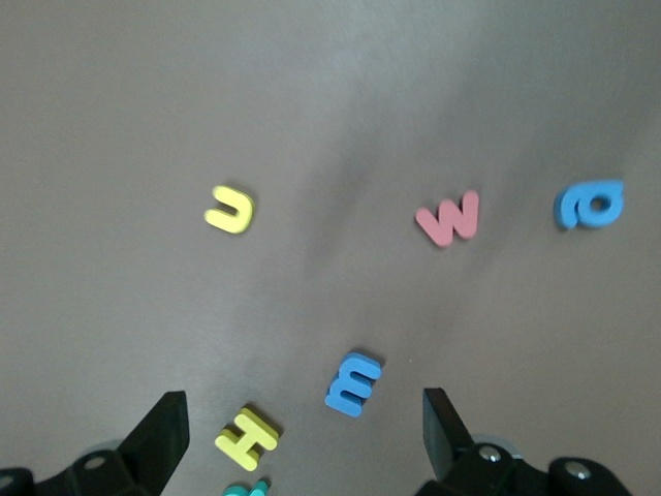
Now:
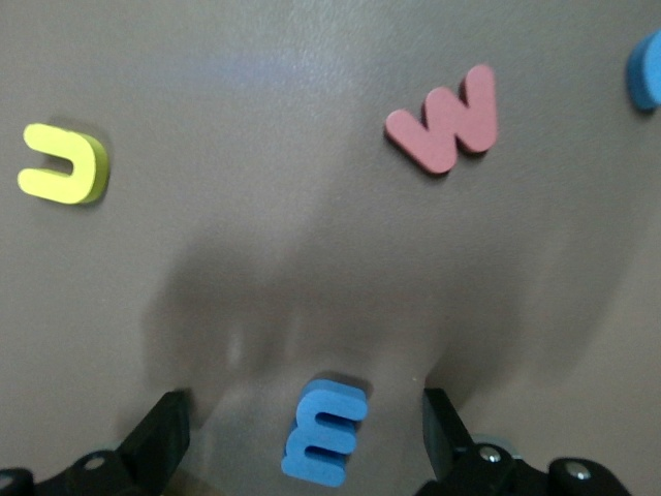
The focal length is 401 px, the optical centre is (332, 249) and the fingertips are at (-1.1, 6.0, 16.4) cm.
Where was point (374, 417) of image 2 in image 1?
[383, 379]
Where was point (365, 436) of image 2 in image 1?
[376, 390]
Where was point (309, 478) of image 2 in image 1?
[340, 410]
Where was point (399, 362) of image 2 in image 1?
[403, 348]
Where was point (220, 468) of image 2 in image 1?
[285, 395]
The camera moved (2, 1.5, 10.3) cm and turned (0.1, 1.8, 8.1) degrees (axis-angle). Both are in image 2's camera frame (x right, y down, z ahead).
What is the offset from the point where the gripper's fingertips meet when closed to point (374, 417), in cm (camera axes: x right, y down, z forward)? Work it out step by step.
Match in image 1: (383, 379)
Lens distortion: small
Corrected for the turn = (383, 379) rotated by (-0.1, -1.8, -8.1) degrees = (388, 372)
Parallax in y = 372 - 417 = -45 px
Pixels from centre = 372 - 249 = 123 px
Depth = (focal length × move down - pixels from centre × move ahead) / parallax = (401 × 1.5 - 123 × 10.3) / (-45) = (601.5 - 1266.9) / (-45) = -665.4 / (-45) = 14.8 cm
Right of the camera = (x - centre x) × depth / focal length = (374 - 332) × 14.8 / 401 = 1.6 cm
Down from the camera = (y - centre y) × depth / focal length = (417 - 249) × 14.8 / 401 = 6.2 cm
Offset = (right, down, depth) - fingertips = (1.6, 6.2, 14.8) - (-1.1, 6.0, 16.4) = (2.7, 0.2, -1.6) cm
Is that point where the fingertips would close? maybe
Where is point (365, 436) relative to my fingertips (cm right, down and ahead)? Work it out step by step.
Match in image 1: (376, 390)
Lens distortion: small
Corrected for the turn = (376, 390) rotated by (-0.1, -1.8, -8.1) degrees = (383, 384)
Parallax in y = 384 - 436 = -52 px
Pixels from centre = 384 - 249 = 135 px
Depth = (focal length × move down - pixels from centre × move ahead) / parallax = (401 × 1.5 - 135 × 10.3) / (-52) = (601.5 - 1390.5) / (-52) = -789 / (-52) = 15.2 cm
Right of the camera = (x - centre x) × depth / focal length = (365 - 332) × 15.2 / 401 = 1.3 cm
Down from the camera = (y - centre y) × depth / focal length = (436 - 249) × 15.2 / 401 = 7.1 cm
Offset = (right, down, depth) - fingertips = (1.3, 7.1, 15.2) - (-1.1, 6.0, 16.4) = (2.4, 1.1, -1.2) cm
Is that point where the fingertips would close? maybe
